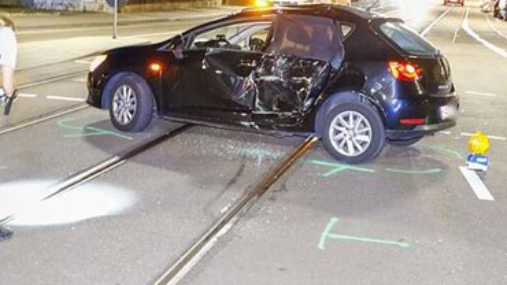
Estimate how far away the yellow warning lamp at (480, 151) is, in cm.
794.9
